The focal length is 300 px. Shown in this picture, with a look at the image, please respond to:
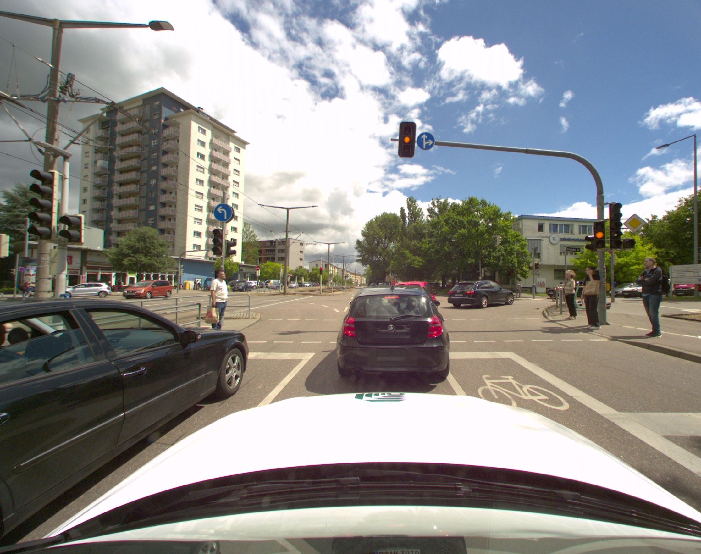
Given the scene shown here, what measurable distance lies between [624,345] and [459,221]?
3194 cm

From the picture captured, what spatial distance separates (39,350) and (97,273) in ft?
193

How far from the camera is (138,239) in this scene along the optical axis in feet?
148

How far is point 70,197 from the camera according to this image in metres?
6.97

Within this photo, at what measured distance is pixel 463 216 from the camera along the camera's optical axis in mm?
37343

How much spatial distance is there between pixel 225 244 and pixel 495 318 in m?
70.4

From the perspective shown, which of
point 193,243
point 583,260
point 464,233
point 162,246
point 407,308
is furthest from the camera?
point 193,243

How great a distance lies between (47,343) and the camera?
2499mm

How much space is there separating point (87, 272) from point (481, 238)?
5571cm

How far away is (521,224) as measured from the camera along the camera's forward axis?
4039cm

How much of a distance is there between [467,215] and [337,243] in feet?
102

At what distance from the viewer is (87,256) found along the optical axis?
4837cm

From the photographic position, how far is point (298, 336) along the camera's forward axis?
8.33 metres

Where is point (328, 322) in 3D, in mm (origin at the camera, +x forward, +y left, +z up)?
(10993, 739, -1610)

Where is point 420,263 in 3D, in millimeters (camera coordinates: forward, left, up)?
(43165, -10334, 1991)

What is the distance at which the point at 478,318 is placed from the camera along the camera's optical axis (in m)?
11.1

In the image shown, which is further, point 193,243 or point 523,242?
point 193,243

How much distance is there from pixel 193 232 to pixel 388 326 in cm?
7114

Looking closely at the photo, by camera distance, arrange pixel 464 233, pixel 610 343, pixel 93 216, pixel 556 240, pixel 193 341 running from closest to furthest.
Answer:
pixel 193 341
pixel 610 343
pixel 464 233
pixel 556 240
pixel 93 216

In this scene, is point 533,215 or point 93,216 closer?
point 533,215

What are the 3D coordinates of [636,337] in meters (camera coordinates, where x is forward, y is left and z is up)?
(6.64, -6.77, -1.42)

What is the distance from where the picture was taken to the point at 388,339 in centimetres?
415

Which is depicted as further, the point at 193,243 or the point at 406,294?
the point at 193,243
